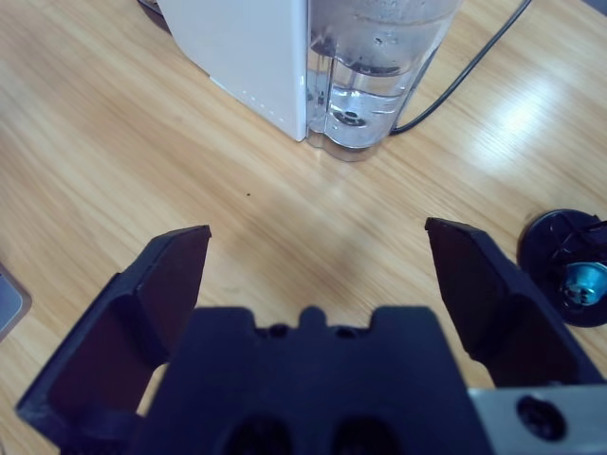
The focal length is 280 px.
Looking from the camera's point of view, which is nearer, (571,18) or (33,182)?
(33,182)

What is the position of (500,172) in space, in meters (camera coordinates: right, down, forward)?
(0.191, -0.069, 0.284)

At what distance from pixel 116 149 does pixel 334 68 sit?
230mm

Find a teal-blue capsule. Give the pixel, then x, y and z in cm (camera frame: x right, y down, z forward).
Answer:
(580,281), at (21.8, 3.3, 22.4)

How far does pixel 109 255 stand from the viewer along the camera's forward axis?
25.3 cm

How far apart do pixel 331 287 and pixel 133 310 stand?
0.191 meters

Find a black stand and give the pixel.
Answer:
(564, 261)

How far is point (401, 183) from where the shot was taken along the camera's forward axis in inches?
10.95

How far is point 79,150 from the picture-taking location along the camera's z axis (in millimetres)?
278

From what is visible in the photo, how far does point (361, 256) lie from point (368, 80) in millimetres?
141

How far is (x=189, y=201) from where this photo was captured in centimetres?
26.8

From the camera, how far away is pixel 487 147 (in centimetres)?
29.0

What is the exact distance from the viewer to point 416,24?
0.146 meters

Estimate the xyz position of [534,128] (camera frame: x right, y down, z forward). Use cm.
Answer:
(23.9, -12.1, 29.7)

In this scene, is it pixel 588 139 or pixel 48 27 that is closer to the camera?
pixel 588 139

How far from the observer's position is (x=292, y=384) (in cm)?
4.5

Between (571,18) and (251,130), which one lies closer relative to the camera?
(251,130)

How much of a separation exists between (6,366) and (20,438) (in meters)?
0.061

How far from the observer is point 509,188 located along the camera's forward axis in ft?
0.918
